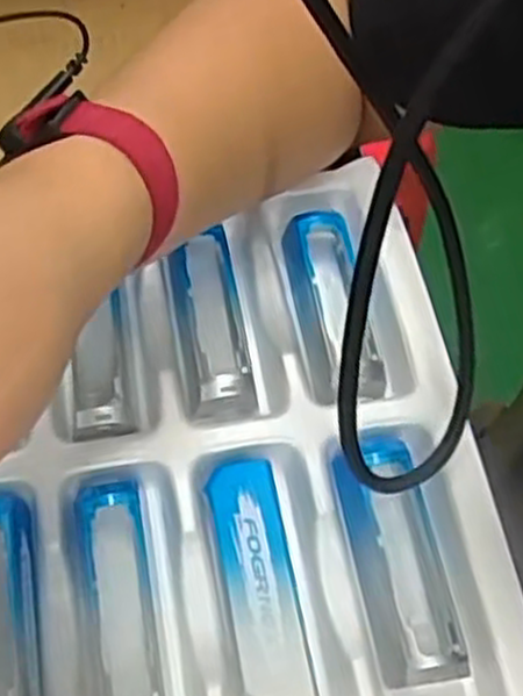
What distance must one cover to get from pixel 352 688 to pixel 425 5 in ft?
0.783

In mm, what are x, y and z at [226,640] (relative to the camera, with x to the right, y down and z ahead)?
(-14, 97, 328)

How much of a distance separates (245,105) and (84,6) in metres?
0.206

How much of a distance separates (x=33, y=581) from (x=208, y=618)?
64mm

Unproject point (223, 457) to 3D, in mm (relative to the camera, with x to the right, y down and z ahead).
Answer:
(-15, 39, 352)

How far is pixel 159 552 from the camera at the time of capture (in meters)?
0.347

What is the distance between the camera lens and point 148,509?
0.350 metres

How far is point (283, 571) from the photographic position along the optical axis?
333 mm

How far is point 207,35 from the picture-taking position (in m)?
0.338

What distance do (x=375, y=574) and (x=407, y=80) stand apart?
179 millimetres

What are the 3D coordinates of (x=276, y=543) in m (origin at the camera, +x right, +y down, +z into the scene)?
(0.004, 0.066, 0.335)

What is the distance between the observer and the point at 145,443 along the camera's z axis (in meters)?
0.352

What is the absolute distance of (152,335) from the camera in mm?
369

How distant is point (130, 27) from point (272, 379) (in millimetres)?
239

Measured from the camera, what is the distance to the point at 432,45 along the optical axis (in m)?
0.322

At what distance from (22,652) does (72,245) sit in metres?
0.170

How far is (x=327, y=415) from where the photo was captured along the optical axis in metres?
0.361

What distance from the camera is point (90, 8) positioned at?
48.4cm
